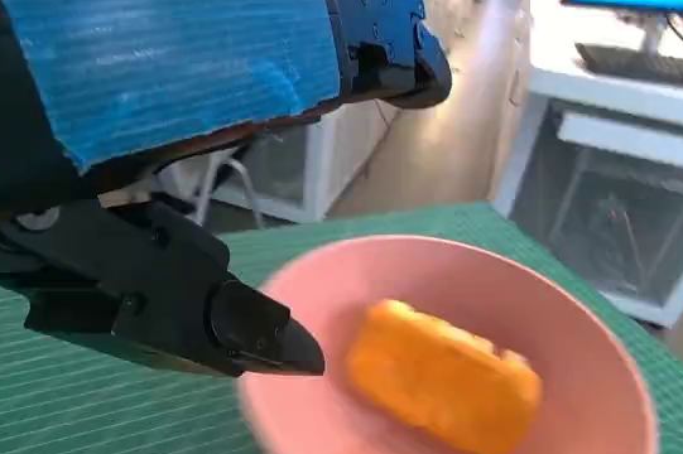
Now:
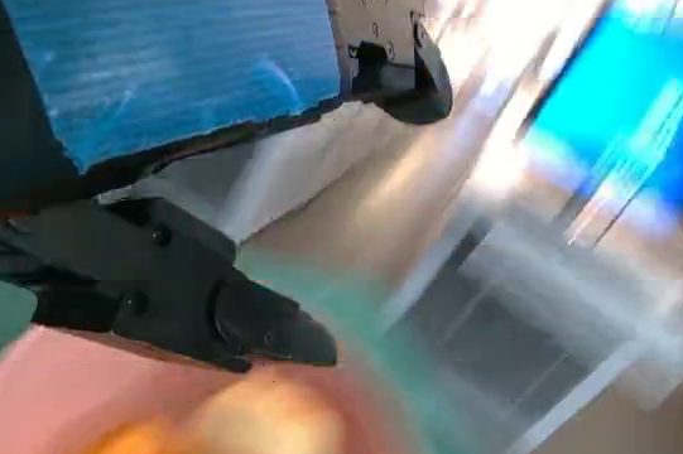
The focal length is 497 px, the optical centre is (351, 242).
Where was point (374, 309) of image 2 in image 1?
[492, 217]
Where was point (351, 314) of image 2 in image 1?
[474, 228]
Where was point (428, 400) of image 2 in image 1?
[579, 279]
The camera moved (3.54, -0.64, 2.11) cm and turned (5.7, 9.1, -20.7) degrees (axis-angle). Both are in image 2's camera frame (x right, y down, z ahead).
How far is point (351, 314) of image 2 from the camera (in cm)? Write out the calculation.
Same point in image 1: (474, 228)
Lens distortion: small
With the camera's turn undone = (474, 228) rotated by (-5.7, -9.1, 20.7) degrees = (383, 306)
Parallax in x = 383 − 351 = 32 px
Pixels from centre = 383 − 351 = 32 px
Depth = (focal length × move right − pixels from centre × move ahead) ÷ parallax = (497 × 3.54 − 32 × 2.11) ÷ 32 = (1759.38 − 67.52) ÷ 32 = 1691.86 ÷ 32 = 52.9 cm
